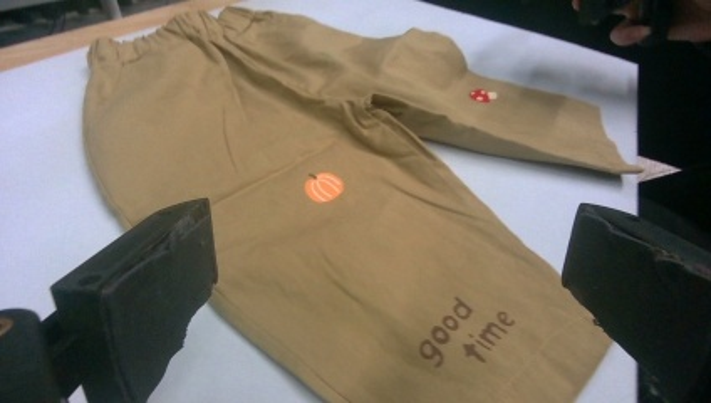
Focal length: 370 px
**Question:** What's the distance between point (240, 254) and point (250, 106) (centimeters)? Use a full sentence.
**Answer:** Point (250, 106) lies at a distance from point (240, 254) of about 14.4 centimetres.

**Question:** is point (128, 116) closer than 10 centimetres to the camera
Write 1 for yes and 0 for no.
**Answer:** 0

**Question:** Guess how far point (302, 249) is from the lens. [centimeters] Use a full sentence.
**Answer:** Measured from the camera, point (302, 249) is 21.0 centimetres away.

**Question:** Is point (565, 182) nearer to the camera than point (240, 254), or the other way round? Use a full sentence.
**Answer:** Of point (240, 254) and point (565, 182), the lower depth value goes to point (240, 254).

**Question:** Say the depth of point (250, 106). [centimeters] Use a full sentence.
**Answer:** The range from the camera to point (250, 106) is 29.7 centimetres.

